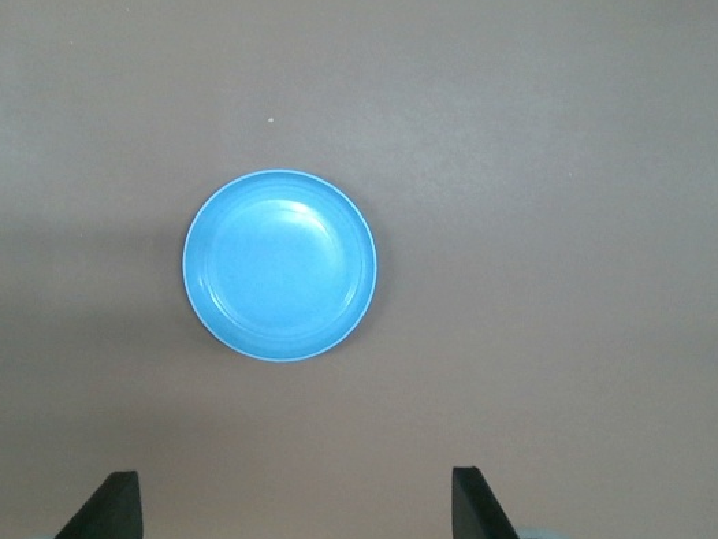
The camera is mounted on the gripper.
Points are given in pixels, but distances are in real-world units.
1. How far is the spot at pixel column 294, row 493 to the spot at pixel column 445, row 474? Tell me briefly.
roughly 17.4 centimetres
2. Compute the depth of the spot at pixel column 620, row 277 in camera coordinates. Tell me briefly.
58.6 centimetres.
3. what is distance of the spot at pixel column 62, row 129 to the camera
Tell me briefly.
Roughly 53.0 centimetres from the viewpoint.
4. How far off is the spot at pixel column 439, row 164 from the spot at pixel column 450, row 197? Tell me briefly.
Around 3.6 centimetres.
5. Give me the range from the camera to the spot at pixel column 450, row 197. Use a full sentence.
The spot at pixel column 450, row 197 sits about 56.4 centimetres away.
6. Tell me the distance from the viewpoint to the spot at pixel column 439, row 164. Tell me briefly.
55.9 centimetres.
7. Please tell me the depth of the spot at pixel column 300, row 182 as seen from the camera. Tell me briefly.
It's roughly 54.6 centimetres from the lens.
